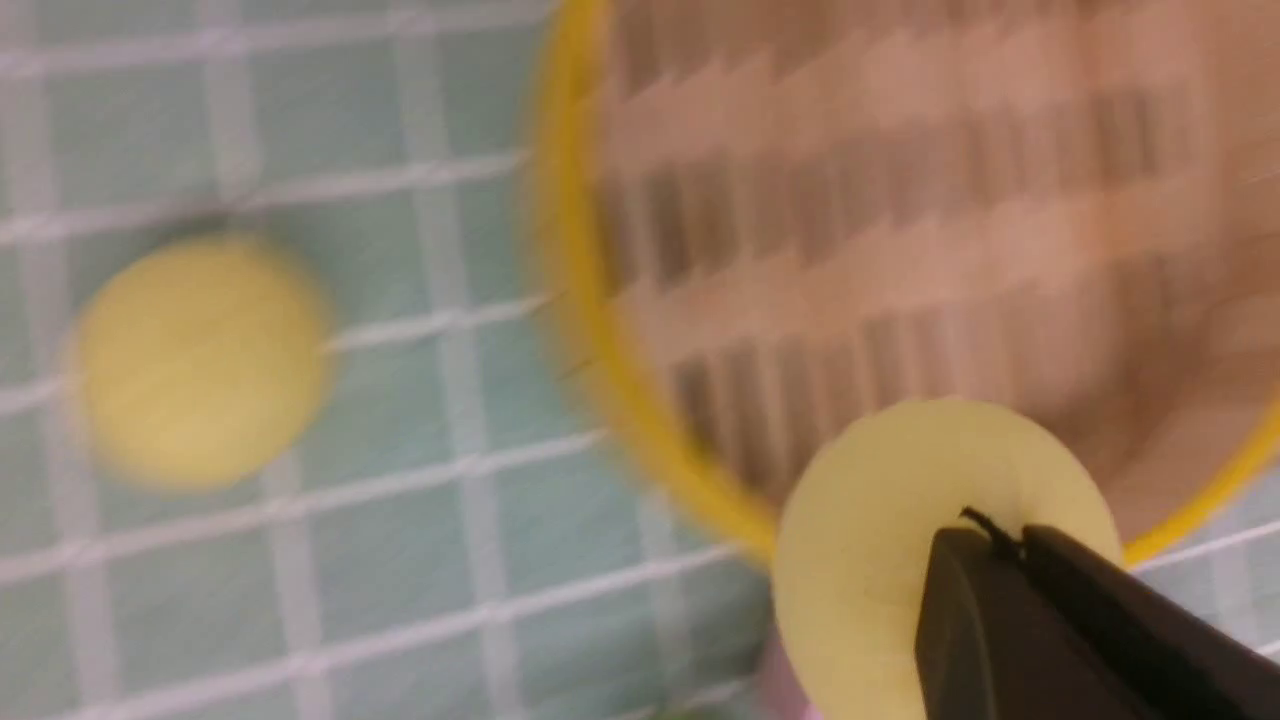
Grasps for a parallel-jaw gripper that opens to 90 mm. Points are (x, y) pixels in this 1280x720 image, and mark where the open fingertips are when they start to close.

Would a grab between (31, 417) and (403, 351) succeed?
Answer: Yes

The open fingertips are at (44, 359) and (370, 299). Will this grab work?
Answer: Yes

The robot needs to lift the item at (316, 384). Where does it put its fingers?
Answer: [[176, 521], [262, 211]]

